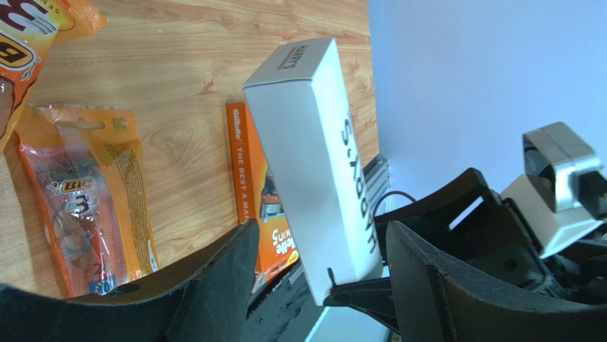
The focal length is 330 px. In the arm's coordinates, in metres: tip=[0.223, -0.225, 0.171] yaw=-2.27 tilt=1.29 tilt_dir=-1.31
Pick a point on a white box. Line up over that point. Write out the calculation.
White box: pixel (295, 89)
Spot straight below the gripper: (130, 215)
Error right in the image: about -0.018 m (measured parallel to the ground, though from here the point appears right of the landing spot)
Error up in the image: about 0.058 m
Image right, in the arm's axes = (cos(yaw), sin(yaw)) = (cos(-2.27), sin(-2.27)) = (-0.644, -0.765)
Image up, in the arm's axes = (-sin(yaw), cos(yaw)) = (0.765, -0.644)
Move = error right * image right + error up * image up = -0.018 * (-0.644, -0.765) + 0.058 * (0.765, -0.644) = (0.056, -0.024) m
Goal = tip + move = (0.223, -0.225) + (0.056, -0.024) = (0.279, -0.249) m
Distance to move = sqrt(0.056^2 + (-0.024)^2) = 0.061 m
Lined up before moving (within 0.02 m)? 0.061 >= 0.02, so no
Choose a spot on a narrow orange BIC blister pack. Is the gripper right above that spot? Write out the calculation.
Narrow orange BIC blister pack: pixel (79, 140)
Spot straight below the gripper: (130, 215)
Error right in the image: about -0.022 m
Error up in the image: about 0.047 m
Image right, in the arm's axes = (cos(yaw), sin(yaw)) = (cos(-2.27), sin(-2.27)) = (-0.644, -0.765)
Image up, in the arm's axes = (-sin(yaw), cos(yaw)) = (0.765, -0.644)
Move = error right * image right + error up * image up = -0.022 * (-0.644, -0.765) + 0.047 * (0.765, -0.644) = (0.050, -0.013) m
Goal = tip + move = (0.223, -0.225) + (0.050, -0.013) = (0.273, -0.238) m
Distance to move = sqrt(0.050^2 + (-0.013)^2) = 0.052 m
Lined up (within 0.02 m)? 0.052 >= 0.02, so no
